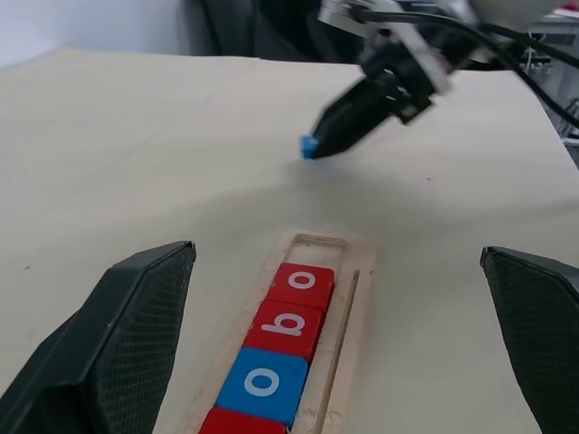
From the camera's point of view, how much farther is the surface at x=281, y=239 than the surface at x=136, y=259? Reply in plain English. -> by 0.198 m
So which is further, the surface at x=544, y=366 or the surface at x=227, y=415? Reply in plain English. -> It's the surface at x=227, y=415.
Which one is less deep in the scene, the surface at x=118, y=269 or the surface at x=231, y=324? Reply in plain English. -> The surface at x=118, y=269.
